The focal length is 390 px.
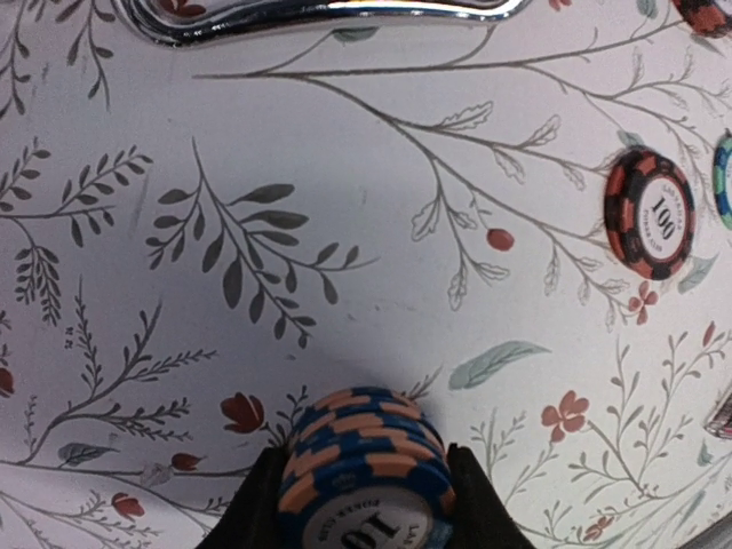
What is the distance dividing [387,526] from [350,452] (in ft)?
0.052

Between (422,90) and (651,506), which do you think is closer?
(422,90)

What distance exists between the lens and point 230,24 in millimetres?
71

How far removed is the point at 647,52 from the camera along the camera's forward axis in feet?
0.314

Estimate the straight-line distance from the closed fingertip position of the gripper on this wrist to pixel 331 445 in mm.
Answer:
30

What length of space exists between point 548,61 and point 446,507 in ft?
0.377

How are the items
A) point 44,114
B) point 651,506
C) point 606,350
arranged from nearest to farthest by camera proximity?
point 44,114, point 606,350, point 651,506

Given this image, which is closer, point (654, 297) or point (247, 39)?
point (247, 39)

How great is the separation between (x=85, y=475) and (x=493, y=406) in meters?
0.127

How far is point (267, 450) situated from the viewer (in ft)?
0.280

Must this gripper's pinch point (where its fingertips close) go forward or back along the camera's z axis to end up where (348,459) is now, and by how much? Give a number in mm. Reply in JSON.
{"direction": "back", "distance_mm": 29}

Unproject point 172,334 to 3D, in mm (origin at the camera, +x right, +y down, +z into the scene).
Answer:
(-47, 16, 87)

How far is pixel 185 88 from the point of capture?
0.262 ft

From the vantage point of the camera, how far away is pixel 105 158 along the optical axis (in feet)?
0.259

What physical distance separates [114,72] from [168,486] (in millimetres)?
114

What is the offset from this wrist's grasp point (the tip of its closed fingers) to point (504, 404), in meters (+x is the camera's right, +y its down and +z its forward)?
(0.041, -0.013, 0.010)

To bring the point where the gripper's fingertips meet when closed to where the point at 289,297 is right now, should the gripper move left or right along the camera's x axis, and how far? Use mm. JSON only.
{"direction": "left", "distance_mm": 17}

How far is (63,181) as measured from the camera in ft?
0.255

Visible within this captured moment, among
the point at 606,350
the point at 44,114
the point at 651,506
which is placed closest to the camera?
the point at 44,114

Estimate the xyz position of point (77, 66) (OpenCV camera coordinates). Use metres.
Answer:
(-0.075, -0.053, 0.074)

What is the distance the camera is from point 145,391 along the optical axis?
88mm

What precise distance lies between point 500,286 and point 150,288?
0.290 feet

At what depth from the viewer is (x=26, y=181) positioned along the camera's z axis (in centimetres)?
7.6

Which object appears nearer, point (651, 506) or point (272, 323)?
point (272, 323)

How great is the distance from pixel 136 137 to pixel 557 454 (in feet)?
0.511

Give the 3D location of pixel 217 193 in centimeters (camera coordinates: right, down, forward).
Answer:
(-3.3, -1.7, 8.5)

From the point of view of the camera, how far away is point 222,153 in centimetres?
8.4
